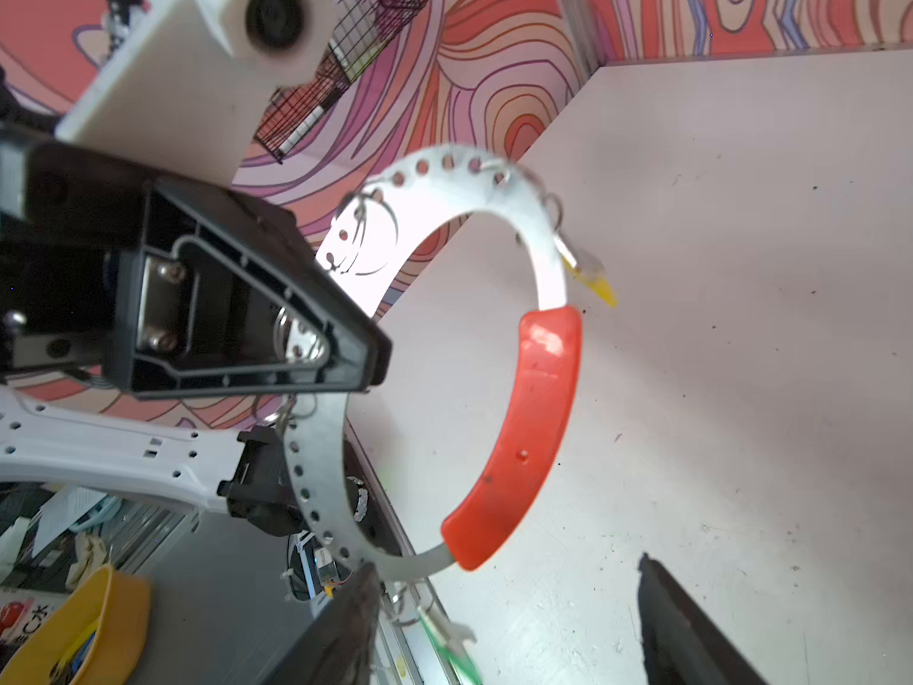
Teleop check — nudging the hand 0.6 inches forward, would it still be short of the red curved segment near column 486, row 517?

Yes.

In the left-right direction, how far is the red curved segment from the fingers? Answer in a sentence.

The off-center distance of the red curved segment from the gripper centerline is 0.1 inches to the left.

